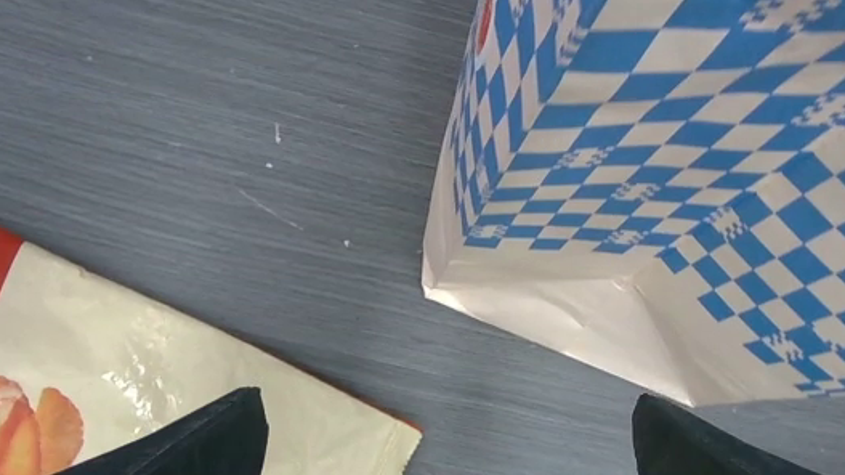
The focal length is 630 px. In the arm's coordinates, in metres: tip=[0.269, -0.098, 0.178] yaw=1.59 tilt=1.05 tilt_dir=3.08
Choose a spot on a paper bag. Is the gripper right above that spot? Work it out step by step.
Paper bag: at (701, 190)
Going straight down, the gripper lands at: (404, 419)
Offset right in the image ~ 0.069 m
Offset up in the image ~ 0.060 m
Image right, in the arm's axes = (cos(yaw), sin(yaw)) = (cos(1.59), sin(1.59)) = (-0.019, 1.000)
Image up, in the arm's axes = (-sin(yaw), cos(yaw)) = (-1.000, -0.019)
Move = offset right * image right + offset up * image up = 0.069 * (-0.019, 1.000) + 0.060 * (-1.000, -0.019) = (-0.061, 0.068) m
Target = tip + move = (0.269, -0.098) + (-0.061, 0.068) = (0.208, -0.030) m
Distance to move = sqrt((-0.061)**2 + 0.068**2) = 0.091 m
Lined up (within 0.02 m)? 0.091 >= 0.02, so no
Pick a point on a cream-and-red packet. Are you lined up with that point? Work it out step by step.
Cream-and-red packet: at (66, 366)
Going straight down, the gripper lands at: (404, 419)
Offset right in the image ~ -0.149 m
Offset up in the image ~ 0.020 m
Image right, in the arm's axes = (cos(yaw), sin(yaw)) = (cos(1.59), sin(1.59)) = (-0.019, 1.000)
Image up, in the arm's axes = (-sin(yaw), cos(yaw)) = (-1.000, -0.019)
Move = offset right * image right + offset up * image up = -0.149 * (-0.019, 1.000) + 0.020 * (-1.000, -0.019) = (-0.017, -0.149) m
Target = tip + move = (0.269, -0.098) + (-0.017, -0.149) = (0.252, -0.247) m
Distance to move = sqrt((-0.017)**2 + (-0.149)**2) = 0.150 m
Lined up (within 0.02 m)? 0.150 >= 0.02, so no
